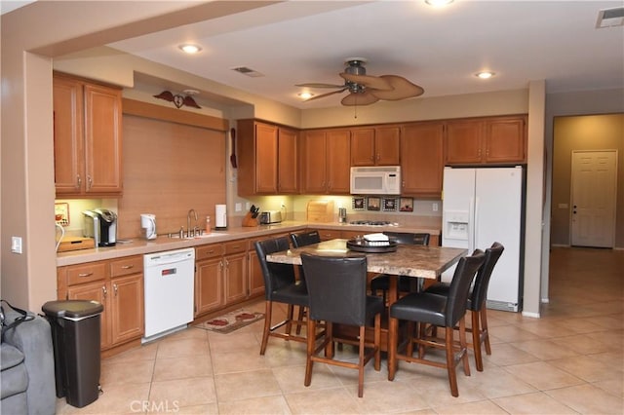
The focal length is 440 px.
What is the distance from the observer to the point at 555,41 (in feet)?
11.5

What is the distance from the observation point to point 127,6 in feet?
7.98

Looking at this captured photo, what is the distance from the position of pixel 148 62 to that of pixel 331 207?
3364 mm

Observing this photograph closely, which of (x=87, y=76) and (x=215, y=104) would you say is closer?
(x=87, y=76)

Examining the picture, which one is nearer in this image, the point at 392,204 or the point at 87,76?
the point at 87,76

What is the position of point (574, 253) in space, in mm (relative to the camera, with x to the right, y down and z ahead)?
(5469, 964, 9156)

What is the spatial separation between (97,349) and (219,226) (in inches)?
99.6

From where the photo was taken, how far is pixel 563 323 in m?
4.52

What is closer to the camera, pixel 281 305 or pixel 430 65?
pixel 430 65

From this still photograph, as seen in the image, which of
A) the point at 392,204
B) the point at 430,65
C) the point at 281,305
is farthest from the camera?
the point at 392,204

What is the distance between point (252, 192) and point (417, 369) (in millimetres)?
3115

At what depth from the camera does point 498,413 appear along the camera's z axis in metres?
2.71

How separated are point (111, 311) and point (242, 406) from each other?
142cm

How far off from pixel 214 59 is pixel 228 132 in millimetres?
1635

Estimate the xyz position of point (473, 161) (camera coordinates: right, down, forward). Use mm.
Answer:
(1990, -571, 5426)

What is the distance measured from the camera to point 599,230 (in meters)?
9.80

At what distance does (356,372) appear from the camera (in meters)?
3.30

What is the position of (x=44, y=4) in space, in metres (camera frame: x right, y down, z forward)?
(-1.71, -1.30, 2.80)

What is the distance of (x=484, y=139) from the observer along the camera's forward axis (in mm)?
5352

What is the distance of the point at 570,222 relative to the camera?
10062mm

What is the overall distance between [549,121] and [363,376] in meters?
4.19

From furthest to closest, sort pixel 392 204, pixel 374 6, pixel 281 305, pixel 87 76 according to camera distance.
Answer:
pixel 392 204
pixel 281 305
pixel 87 76
pixel 374 6

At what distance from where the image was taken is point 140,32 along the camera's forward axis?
260cm
